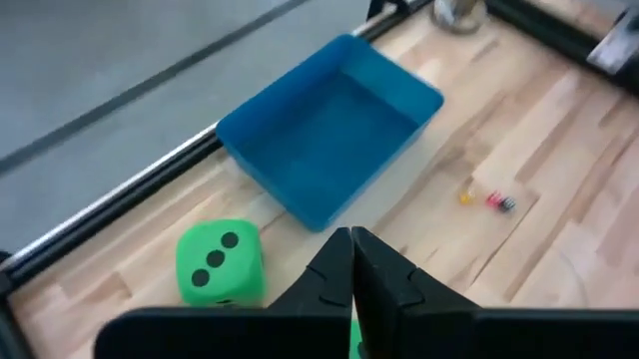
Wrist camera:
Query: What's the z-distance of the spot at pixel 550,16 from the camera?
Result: 59.4 cm
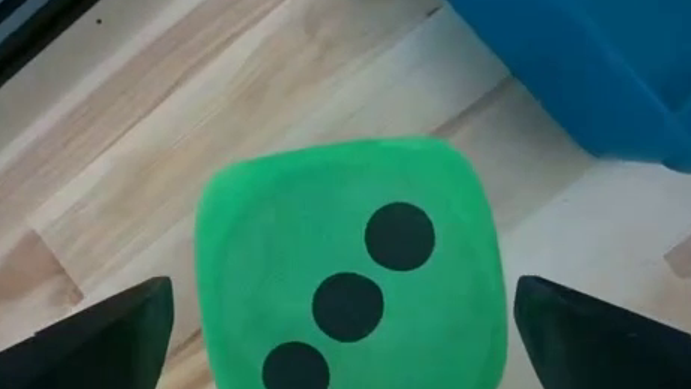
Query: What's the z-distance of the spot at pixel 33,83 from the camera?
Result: 20.1 cm
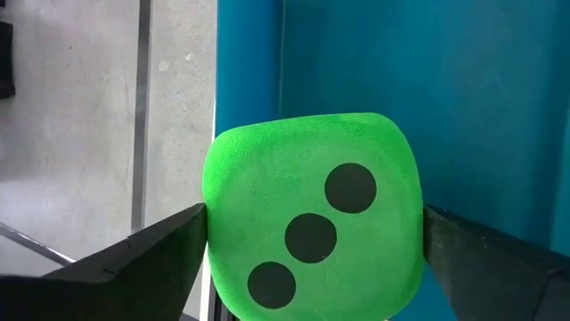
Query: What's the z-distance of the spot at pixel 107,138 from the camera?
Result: 156.7 cm
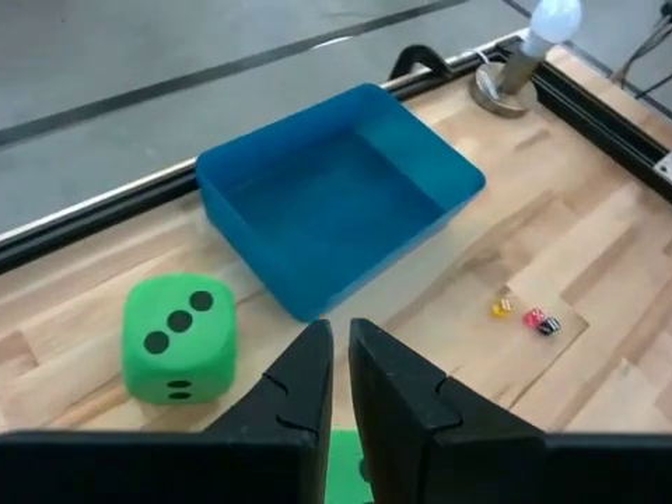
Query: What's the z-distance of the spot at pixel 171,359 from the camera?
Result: 29.8 cm
